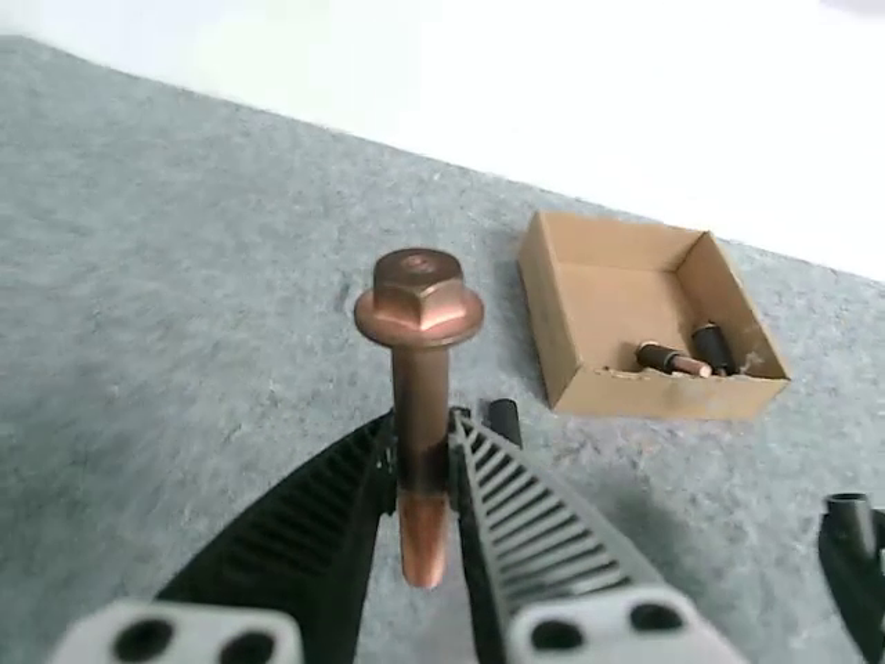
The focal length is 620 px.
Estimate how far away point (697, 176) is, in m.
0.558
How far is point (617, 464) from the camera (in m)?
0.379
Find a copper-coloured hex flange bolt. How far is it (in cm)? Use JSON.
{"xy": [661, 358], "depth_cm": 40.4}
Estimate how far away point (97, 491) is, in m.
0.318
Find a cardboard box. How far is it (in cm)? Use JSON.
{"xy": [613, 284], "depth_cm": 48.0}
